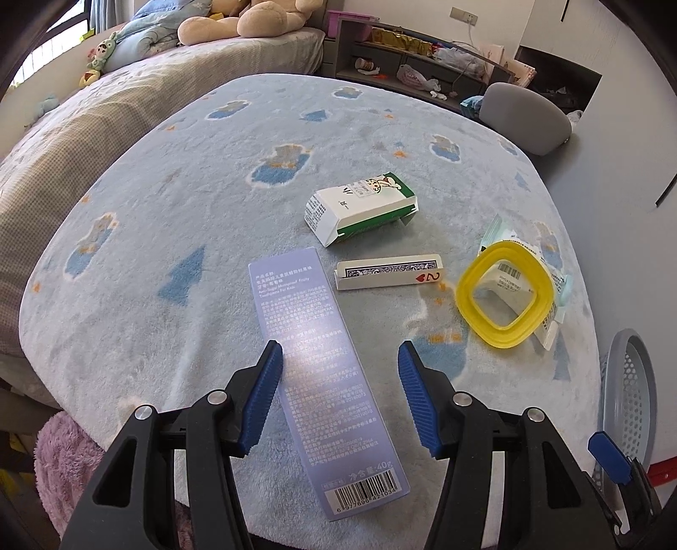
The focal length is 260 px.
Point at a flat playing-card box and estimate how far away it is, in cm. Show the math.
Location: (389, 272)
Edge pixels: (387, 257), (390, 286)
Span in the image = √((390 − 387)² + (286 − 257)²) = 29 px
Physical span ≈ 2.1 cm
Distance from the camera = focal length × physical span / span in the image = 260 × 2.1 / 29 = 18.8 cm
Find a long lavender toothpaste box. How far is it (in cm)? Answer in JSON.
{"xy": [321, 372], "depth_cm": 12.1}
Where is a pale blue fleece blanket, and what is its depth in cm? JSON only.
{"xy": [177, 220], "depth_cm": 19.6}
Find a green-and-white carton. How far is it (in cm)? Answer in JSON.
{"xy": [360, 207], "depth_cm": 18.9}
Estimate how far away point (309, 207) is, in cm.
19.8
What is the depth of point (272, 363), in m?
0.104
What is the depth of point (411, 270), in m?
0.185
